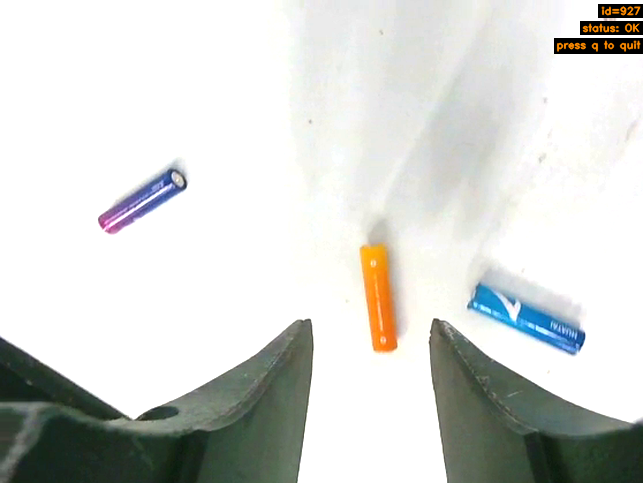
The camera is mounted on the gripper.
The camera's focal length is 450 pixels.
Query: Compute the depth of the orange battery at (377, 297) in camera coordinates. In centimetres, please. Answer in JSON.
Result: {"estimate_cm": 17.5}
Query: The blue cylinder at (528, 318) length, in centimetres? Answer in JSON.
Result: {"estimate_cm": 4.3}
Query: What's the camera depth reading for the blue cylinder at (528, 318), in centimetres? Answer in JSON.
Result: {"estimate_cm": 16.4}
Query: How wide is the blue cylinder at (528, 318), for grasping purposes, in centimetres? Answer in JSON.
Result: {"estimate_cm": 1.1}
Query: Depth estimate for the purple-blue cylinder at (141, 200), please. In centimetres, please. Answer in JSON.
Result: {"estimate_cm": 18.6}
